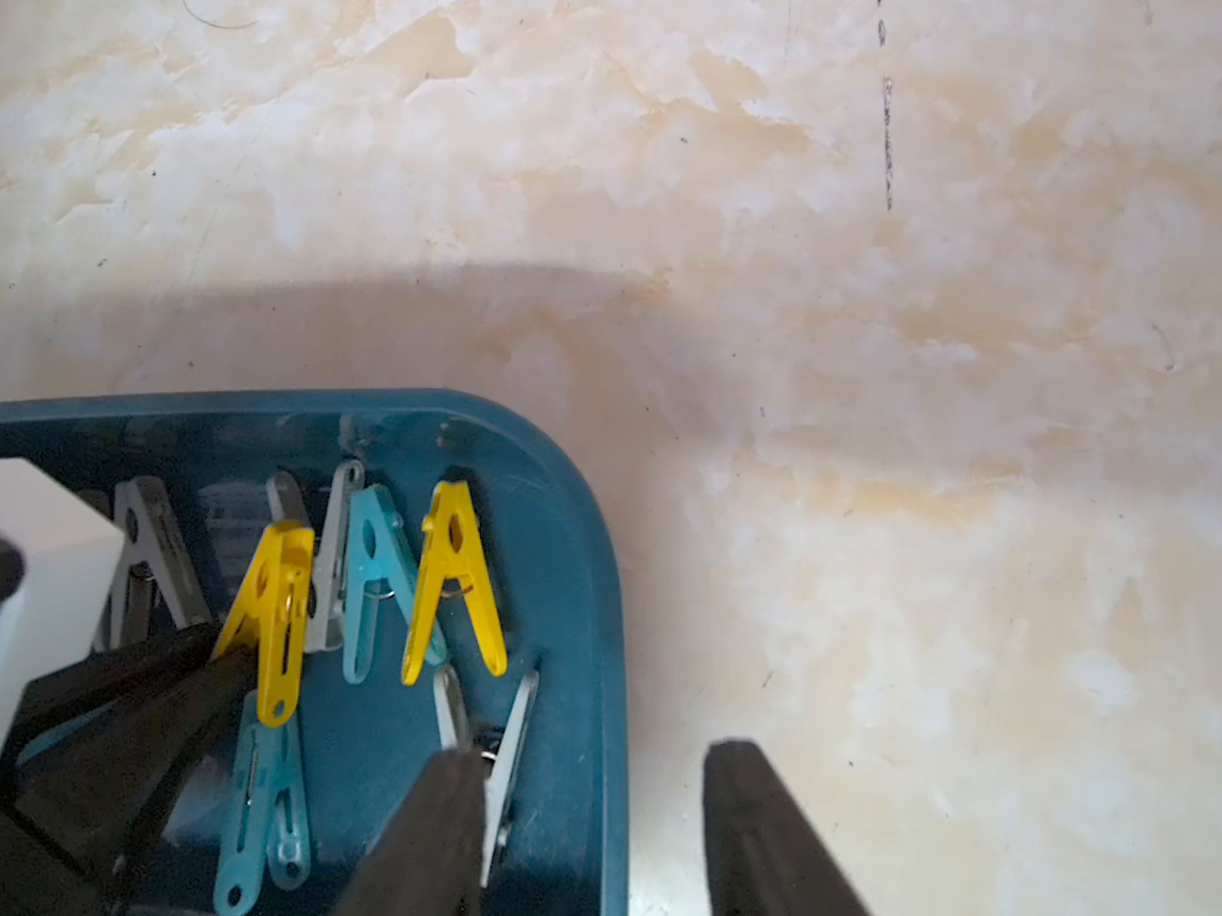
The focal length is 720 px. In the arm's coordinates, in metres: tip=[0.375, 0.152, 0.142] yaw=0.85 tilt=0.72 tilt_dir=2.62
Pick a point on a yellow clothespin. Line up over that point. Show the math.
Yellow clothespin: pixel (275, 606)
Spot straight below the gripper: (656, 681)
Error right in the image ≈ -0.119 m
Error up in the image ≈ 0.020 m
Image right, in the arm's axes = (cos(yaw), sin(yaw)) = (cos(0.85), sin(0.85)) = (0.660, 0.751)
Image up, in the arm's axes = (-sin(yaw), cos(yaw)) = (-0.751, 0.660)
Move = error right × image right + error up × image up = -0.119 × (0.660, 0.751) + 0.020 × (-0.751, 0.660) = (-0.094, -0.076) m
Target = tip + move = (0.375, 0.152) + (-0.094, -0.076) = (0.281, 0.076) m
Distance to move = √((-0.094)² + (-0.076)²) = 0.121 m
Lined up to begin with (within 0.02 m)? 0.121 ≥ 0.02, so no
